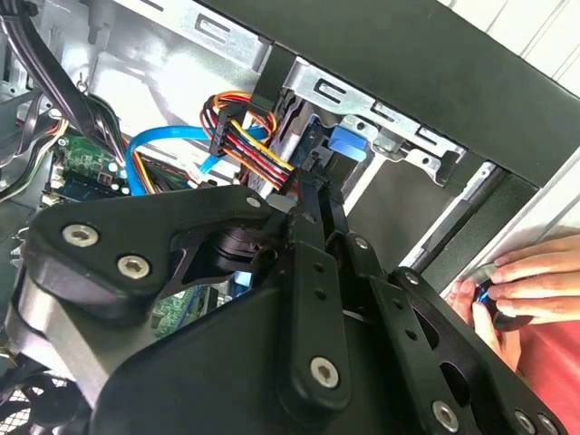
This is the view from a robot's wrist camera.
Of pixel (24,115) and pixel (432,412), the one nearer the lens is pixel (432,412).
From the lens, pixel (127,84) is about 11.4 in away.
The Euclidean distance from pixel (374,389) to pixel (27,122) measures 9.8 in.
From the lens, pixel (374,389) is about 2.9 in away.
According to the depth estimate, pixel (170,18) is 4.7 in from the camera.
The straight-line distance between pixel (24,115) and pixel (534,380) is 30.1 in.
